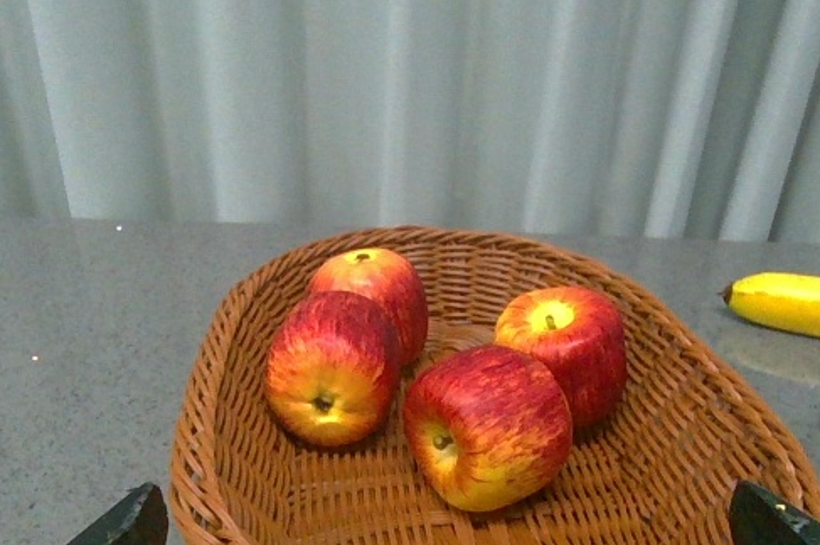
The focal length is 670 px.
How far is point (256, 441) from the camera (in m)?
0.301
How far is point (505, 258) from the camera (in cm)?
43.4
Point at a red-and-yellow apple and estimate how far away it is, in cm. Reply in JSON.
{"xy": [569, 327], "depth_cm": 31.4}
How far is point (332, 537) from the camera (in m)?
0.278
